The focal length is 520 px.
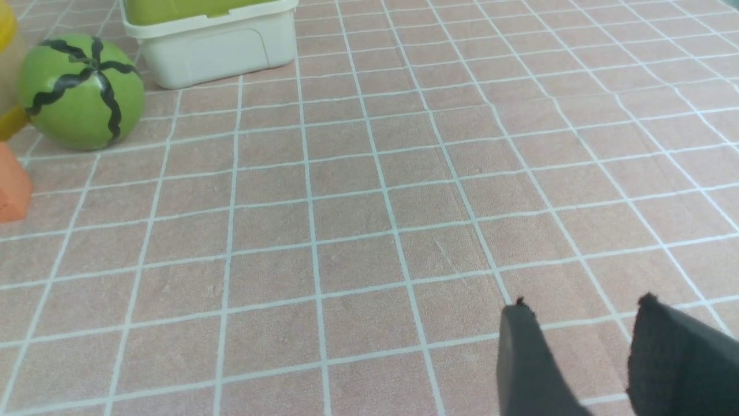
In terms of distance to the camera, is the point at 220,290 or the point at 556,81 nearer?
the point at 220,290

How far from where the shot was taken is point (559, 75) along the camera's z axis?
41.5 centimetres

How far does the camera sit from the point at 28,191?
350mm

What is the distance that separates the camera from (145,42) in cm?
40.8

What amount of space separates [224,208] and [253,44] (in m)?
0.176

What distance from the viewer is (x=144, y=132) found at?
0.404 meters

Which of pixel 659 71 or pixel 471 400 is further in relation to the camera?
pixel 659 71

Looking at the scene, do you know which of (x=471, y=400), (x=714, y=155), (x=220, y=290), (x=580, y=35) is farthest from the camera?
(x=580, y=35)

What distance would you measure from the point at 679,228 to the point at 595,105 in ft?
0.423

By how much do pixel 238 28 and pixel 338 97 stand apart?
0.099m

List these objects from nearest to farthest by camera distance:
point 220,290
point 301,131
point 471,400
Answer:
point 471,400 < point 220,290 < point 301,131

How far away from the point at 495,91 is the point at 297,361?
0.262m

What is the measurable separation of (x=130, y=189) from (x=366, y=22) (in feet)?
0.940

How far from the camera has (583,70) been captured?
1.372ft

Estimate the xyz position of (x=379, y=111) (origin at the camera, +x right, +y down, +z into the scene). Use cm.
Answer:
(-0.1, -8.1, 39.9)

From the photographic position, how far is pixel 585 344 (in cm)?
23.9

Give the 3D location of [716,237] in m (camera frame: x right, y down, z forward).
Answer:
(0.178, 0.011, 0.279)

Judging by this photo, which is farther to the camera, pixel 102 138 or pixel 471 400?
pixel 102 138

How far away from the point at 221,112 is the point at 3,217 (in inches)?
6.45

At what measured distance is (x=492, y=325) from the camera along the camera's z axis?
24.9cm

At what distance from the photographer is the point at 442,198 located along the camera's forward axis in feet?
1.051

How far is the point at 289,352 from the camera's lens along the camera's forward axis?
249 mm

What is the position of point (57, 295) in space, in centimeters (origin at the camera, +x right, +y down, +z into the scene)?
(-17.8, 4.3, 28.9)
